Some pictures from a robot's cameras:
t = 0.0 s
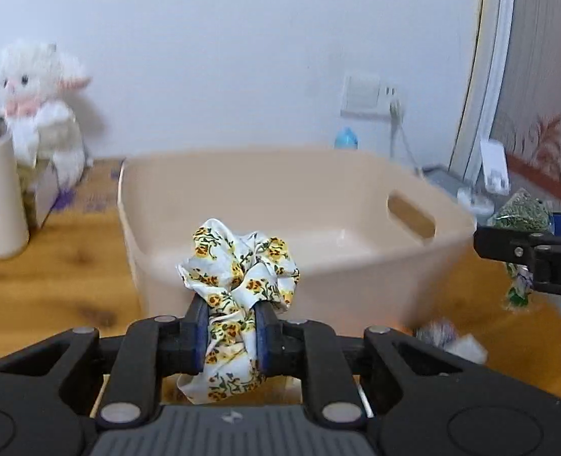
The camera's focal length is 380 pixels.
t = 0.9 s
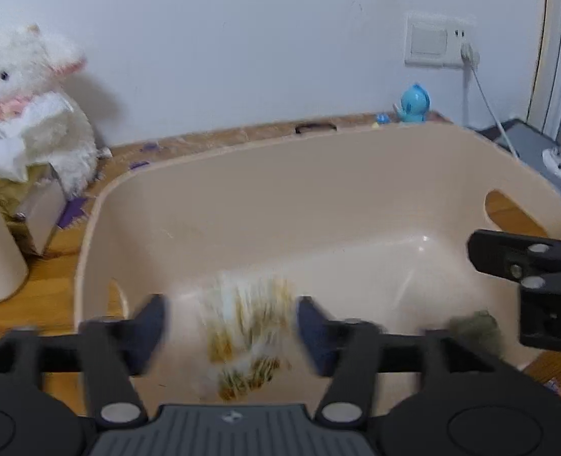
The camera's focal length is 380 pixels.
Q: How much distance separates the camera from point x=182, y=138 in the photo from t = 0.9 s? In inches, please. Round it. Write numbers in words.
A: twenty-one inches
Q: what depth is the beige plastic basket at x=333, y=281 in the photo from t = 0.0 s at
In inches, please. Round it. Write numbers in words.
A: nine inches
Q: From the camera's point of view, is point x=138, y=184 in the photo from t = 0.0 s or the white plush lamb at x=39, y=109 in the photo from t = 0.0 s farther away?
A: the white plush lamb at x=39, y=109 in the photo from t = 0.0 s
